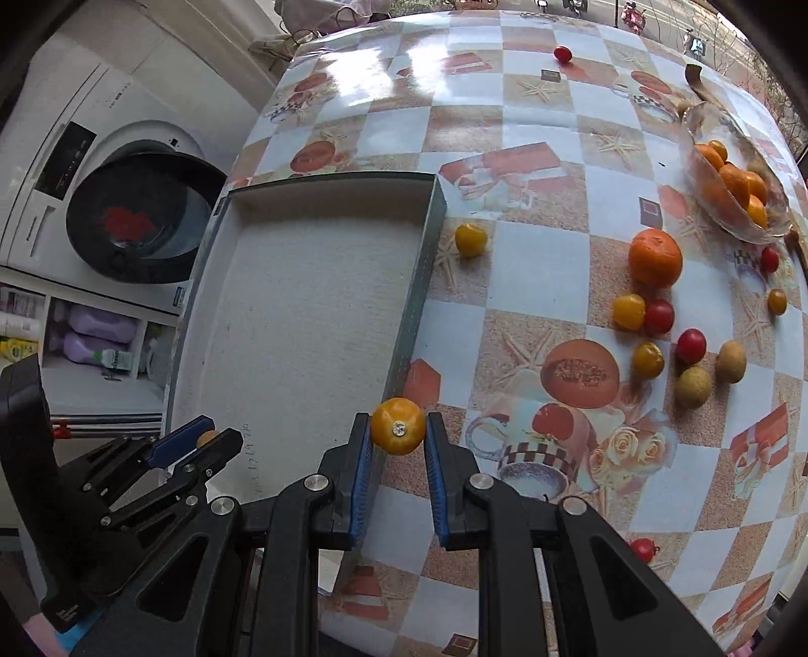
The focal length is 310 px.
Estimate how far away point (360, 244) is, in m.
0.220
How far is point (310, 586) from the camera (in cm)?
4.5
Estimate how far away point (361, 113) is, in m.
0.249
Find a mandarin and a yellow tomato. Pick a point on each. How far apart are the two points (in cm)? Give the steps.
Mandarin: pixel (655, 256), depth ≈ 12.6 cm
Yellow tomato: pixel (397, 420), depth ≈ 10.5 cm
Offset across the image ≈ 16.7 cm
Depth offset = 12.6 - 10.5 = 2.1 cm
Total distance = sqrt(offset across the image^2 + depth offset^2) = sqrt(16.7^2 + 2.1^2) = 16.8 cm
